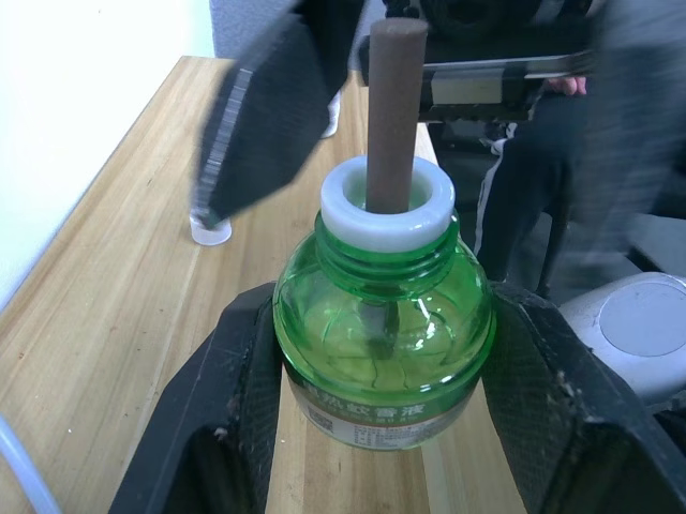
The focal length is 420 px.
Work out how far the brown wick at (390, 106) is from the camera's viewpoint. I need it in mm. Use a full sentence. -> The brown wick at (390, 106) has a depth from the camera of 59 mm.
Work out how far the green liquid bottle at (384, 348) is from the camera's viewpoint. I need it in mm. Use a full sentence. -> The green liquid bottle at (384, 348) has a depth from the camera of 70 mm.
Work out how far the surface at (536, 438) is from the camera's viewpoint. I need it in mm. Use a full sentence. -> The surface at (536, 438) has a depth from the camera of 66 mm.
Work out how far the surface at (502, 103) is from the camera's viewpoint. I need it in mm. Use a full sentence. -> The surface at (502, 103) has a depth from the camera of 111 mm.
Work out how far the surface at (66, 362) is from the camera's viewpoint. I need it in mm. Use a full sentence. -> The surface at (66, 362) has a depth from the camera of 236 mm.
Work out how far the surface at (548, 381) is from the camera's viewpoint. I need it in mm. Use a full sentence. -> The surface at (548, 381) has a depth from the camera of 62 mm.
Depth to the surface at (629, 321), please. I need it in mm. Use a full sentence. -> Looking through the camera, the surface at (629, 321) is about 275 mm away.
